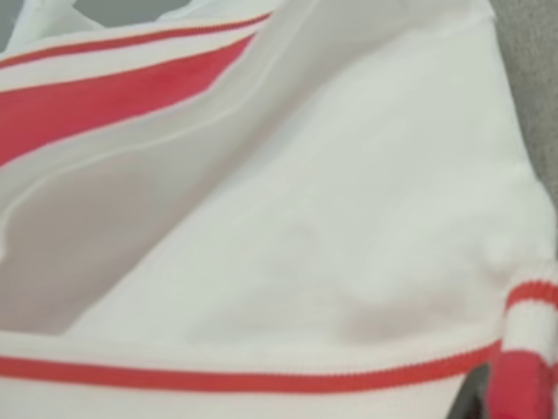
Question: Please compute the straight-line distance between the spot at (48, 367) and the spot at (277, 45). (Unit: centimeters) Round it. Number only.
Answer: 8

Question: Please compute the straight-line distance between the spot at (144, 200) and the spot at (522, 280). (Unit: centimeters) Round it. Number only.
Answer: 9

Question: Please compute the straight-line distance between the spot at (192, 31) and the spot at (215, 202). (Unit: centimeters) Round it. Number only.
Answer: 11

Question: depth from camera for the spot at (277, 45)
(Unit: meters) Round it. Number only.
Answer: 0.16

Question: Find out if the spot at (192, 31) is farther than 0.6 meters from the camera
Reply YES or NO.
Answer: NO.

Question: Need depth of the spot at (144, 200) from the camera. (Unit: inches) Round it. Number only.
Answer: 6

